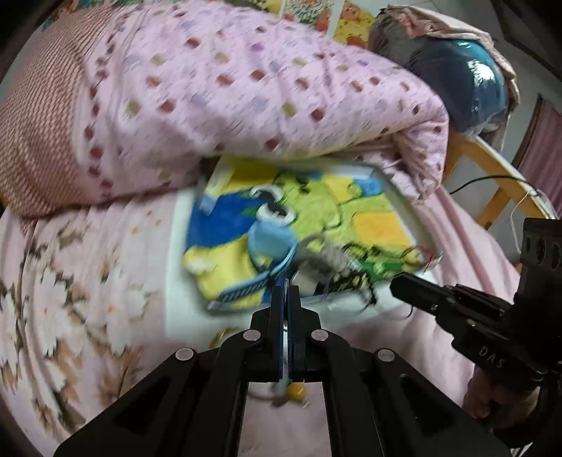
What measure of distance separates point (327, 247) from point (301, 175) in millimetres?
201

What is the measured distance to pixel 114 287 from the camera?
18.0 cm

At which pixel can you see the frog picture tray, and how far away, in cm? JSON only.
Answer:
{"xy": [372, 169], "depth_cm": 41.1}

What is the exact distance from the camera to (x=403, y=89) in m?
0.252

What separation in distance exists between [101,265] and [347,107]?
36.6 centimetres

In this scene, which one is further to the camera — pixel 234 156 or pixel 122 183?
pixel 234 156

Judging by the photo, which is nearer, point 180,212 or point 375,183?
point 180,212

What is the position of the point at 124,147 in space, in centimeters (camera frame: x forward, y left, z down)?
(16.9, 16.8, -9.5)

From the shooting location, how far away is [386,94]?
24.6 centimetres

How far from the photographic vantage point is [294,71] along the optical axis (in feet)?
0.737

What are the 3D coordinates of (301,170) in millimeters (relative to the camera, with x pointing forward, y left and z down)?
(377, -36, -121)

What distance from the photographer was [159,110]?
165mm

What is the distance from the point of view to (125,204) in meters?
0.249

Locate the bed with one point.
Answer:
[88,281]

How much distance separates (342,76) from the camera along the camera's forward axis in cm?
23.8

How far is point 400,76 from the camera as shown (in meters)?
0.259

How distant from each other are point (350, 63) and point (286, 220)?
276mm

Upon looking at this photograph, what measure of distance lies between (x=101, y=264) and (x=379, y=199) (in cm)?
45.6

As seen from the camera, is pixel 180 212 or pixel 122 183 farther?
pixel 180 212
